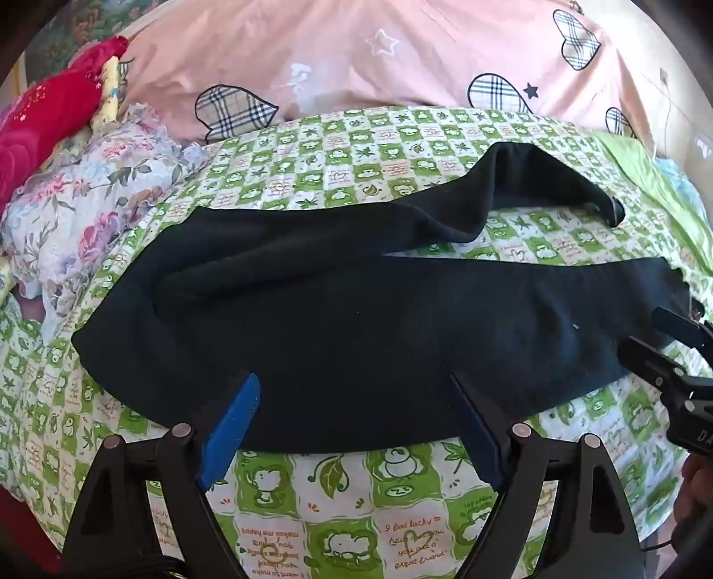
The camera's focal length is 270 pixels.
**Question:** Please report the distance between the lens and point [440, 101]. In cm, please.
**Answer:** Estimated at 41.7 cm.

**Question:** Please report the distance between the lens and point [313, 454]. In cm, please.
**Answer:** Estimated at 14.2 cm.

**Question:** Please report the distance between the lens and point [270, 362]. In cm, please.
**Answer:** Estimated at 17.6 cm.

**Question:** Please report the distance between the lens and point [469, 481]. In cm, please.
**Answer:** Estimated at 12.1 cm.

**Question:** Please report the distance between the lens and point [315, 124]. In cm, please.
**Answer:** Estimated at 40.6 cm.

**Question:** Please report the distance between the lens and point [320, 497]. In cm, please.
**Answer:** Estimated at 12.3 cm.

